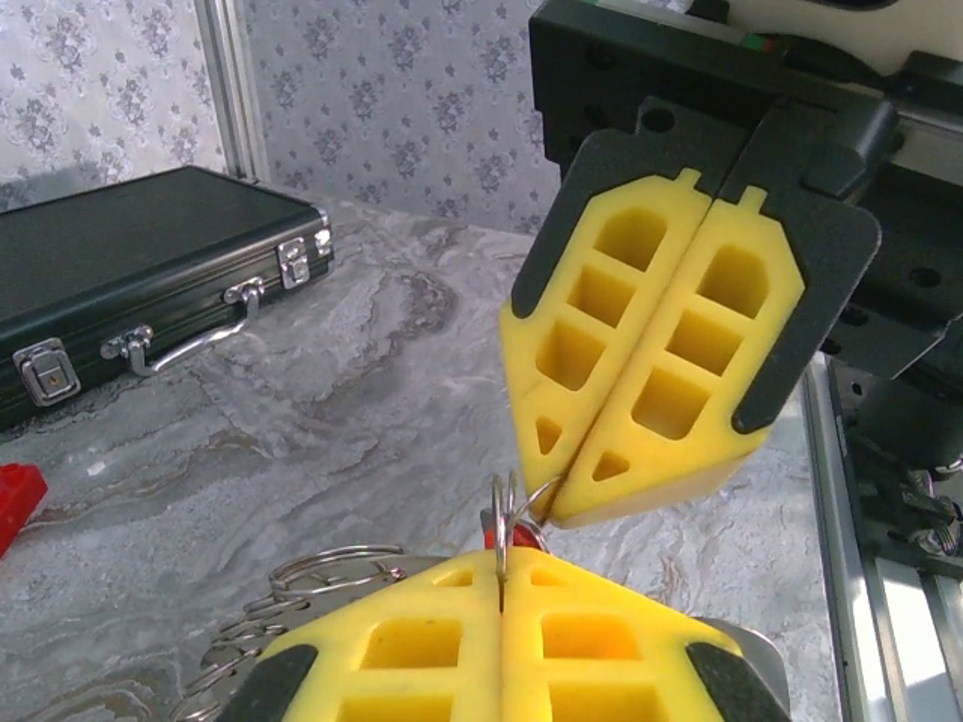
1. Which side of centre would the black case located at (152, 266) appear on in a copy of this photo wrongly mirrored left-to-right once, left or right?
Right
2. To measure how far the plain red block located at (21, 480) is from the gripper, holding the tape's zero end at the plain red block located at (21, 480), which way would the tape run as seen from the camera, right or left?
Right
